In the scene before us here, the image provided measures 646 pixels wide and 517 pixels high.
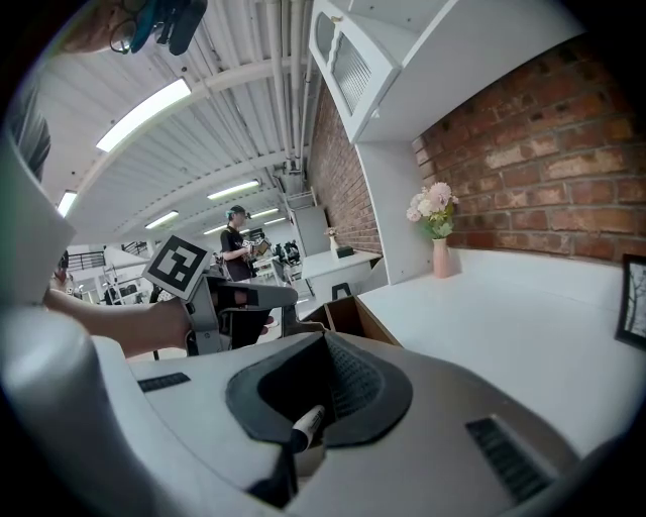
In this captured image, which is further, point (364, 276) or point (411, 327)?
point (364, 276)

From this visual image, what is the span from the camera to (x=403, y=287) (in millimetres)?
470

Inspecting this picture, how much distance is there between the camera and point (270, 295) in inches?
7.40

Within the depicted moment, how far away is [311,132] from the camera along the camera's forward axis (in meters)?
2.109

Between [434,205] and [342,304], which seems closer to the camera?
[342,304]

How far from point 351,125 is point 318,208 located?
7.502 feet

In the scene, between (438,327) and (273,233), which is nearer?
(438,327)

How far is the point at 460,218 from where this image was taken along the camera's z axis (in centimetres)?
44.1

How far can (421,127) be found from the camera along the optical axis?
0.372 meters

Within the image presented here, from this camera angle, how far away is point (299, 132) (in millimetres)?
1895

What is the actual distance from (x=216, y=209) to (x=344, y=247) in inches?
163.60

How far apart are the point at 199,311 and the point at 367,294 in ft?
1.545

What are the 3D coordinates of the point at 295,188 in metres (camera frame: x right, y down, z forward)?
(-0.848, -1.936, 4.101)

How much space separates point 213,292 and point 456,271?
2.081 feet

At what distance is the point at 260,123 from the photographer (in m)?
1.877

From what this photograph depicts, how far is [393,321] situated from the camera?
33.0 centimetres

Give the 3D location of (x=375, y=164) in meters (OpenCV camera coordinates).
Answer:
(0.173, -0.312, 0.457)
